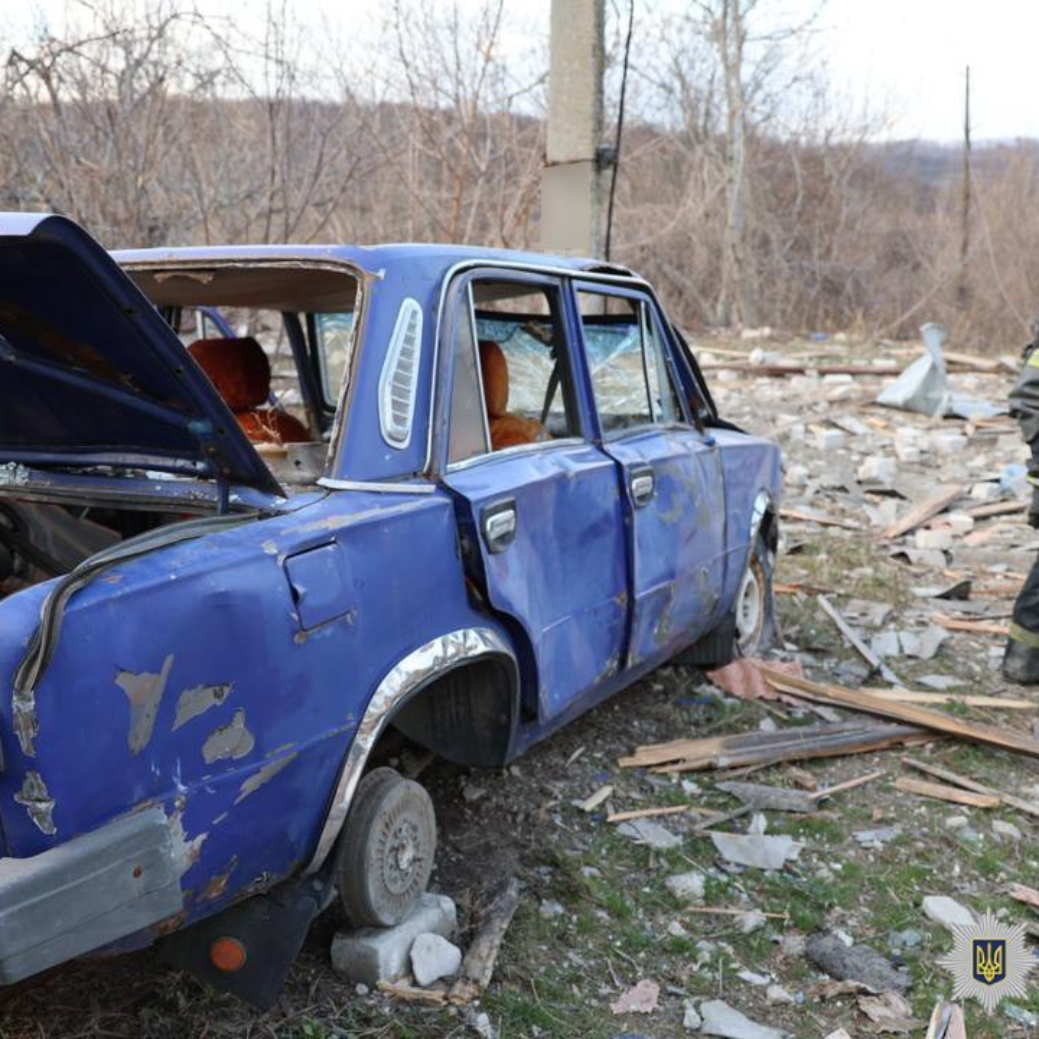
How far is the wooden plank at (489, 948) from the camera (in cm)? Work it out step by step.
Opposite edges: (513, 878), (464, 1004)
Real size ≈ 35.1 cm
Size in the image = √((513 − 464)² + (1004 − 878)²) = 135 px
Focal length ≈ 1170 px
Distance from the camera = focal length × real size / size in the image = 1170 × 35.1 / 135 = 304.2 cm
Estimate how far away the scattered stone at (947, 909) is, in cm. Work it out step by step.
Opposite edges: (923, 897), (972, 923)
Real size ≈ 16.1 cm
Size in the image = √((972 − 923)² + (923 − 897)²) = 55 px
Distance from the camera = focal length × real size / size in the image = 1170 × 16.1 / 55 = 342.5 cm
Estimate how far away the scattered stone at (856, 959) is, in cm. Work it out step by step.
Opposite edges: (804, 945), (909, 984)
Real size ≈ 30.0 cm
Size in the image = √((909 − 804)² + (984 − 945)²) = 112 px
Distance from the camera = focal length × real size / size in the image = 1170 × 30.0 / 112 = 313.4 cm
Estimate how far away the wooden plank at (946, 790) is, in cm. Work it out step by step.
Opposite edges: (892, 781), (1000, 804)
Real size ≈ 39.1 cm
Size in the image = √((1000 − 892)² + (804 − 781)²) = 110 px
Distance from the camera = focal length × real size / size in the image = 1170 × 39.1 / 110 = 415.9 cm
